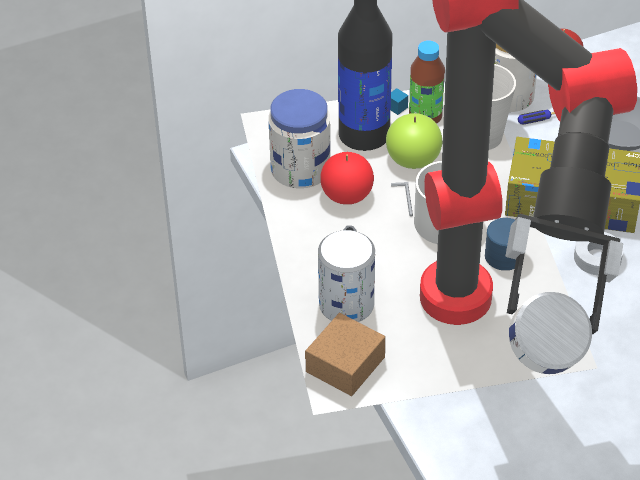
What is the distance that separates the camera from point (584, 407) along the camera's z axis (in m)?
2.082

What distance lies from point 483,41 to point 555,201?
20.7 cm

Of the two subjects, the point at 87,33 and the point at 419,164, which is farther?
the point at 87,33

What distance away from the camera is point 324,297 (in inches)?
84.96

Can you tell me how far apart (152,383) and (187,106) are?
28.72 inches

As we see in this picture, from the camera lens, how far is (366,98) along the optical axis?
2.331 meters

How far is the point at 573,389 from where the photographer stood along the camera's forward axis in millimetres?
2102

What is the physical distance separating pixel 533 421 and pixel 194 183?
3.414ft

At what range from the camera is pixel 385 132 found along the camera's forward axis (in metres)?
2.400

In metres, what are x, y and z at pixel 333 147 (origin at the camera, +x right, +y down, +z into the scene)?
(0.020, -0.135, 2.412)

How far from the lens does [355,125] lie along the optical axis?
2.373 m

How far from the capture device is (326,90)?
114.31 inches

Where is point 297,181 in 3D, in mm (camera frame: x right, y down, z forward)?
(-32, -83, 2336)

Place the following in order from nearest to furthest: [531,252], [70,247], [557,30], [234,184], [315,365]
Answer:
1. [557,30]
2. [315,365]
3. [531,252]
4. [234,184]
5. [70,247]

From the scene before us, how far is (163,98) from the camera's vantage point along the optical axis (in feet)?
9.046

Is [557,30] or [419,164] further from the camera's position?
[419,164]

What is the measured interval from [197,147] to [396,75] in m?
0.383
